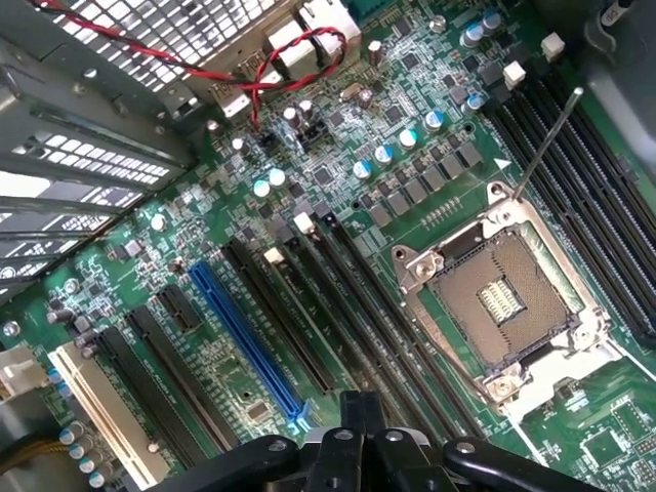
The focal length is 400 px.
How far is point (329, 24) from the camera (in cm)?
16.9
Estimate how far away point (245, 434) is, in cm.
21.3
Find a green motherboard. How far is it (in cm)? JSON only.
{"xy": [592, 431], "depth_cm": 20.2}
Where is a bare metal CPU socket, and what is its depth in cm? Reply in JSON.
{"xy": [495, 291], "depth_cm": 20.1}
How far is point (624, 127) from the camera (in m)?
0.190
